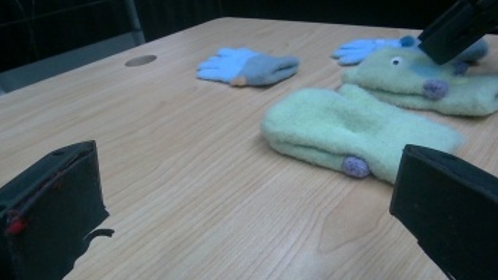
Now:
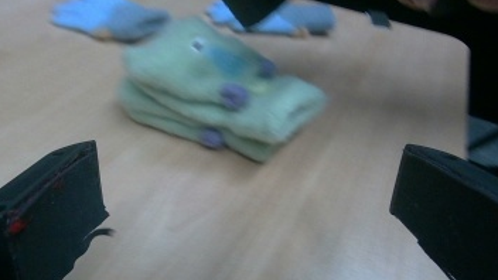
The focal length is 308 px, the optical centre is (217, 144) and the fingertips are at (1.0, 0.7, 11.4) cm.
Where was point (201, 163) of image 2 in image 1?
[346, 191]
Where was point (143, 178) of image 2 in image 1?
[289, 203]
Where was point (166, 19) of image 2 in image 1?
[296, 65]
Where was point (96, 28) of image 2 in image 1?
[235, 78]
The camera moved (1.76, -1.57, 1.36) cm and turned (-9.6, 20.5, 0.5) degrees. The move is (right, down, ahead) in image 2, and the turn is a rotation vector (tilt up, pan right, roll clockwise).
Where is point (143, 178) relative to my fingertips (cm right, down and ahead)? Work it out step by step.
In image 1: (289, 203)
Lens distortion: small
With the camera's turn undone = (289, 203) rotated by (9.6, -20.5, -0.5) degrees = (177, 149)
Shift in x = 177 - 143 = 34 px
Pixels from centre = 177 - 217 = -40 px
Depth = (focal length * move right - pixels from centre * move ahead) / shift = (308 * 1.76 - (-40) * 1.36) / 34 = (542.08 - (-54.4)) / 34 = 596.48 / 34 = 17.5 cm
Right of the camera = (x - centre x) * depth / focal length = (143 - 217) * 17.5 / 308 = -4.2 cm
Down from the camera = (y - centre y) * depth / focal length = (178 - 144) * 17.5 / 308 = 1.9 cm
From the fingertips = (right, down, depth) - fingertips = (-4.2, 1.9, 17.5) - (1.0, 0.7, 11.4) = (-5.2, 1.2, 6.1) cm
Between the fingers? no
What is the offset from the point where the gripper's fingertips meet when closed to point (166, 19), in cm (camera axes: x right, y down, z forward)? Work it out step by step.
In image 1: (296, 65)
Lens distortion: small, but the parallax is too slight for a reliable depth
Estimated depth ~ 30.2 cm
Right of the camera ~ -5.1 cm
Down from the camera ~ -12.4 cm
From the fingertips = (right, down, depth) - fingertips = (-5.1, -12.4, 30.2) - (1.0, 0.7, 11.4) = (-6.1, -13.1, 18.8) cm
Between the fingers? no
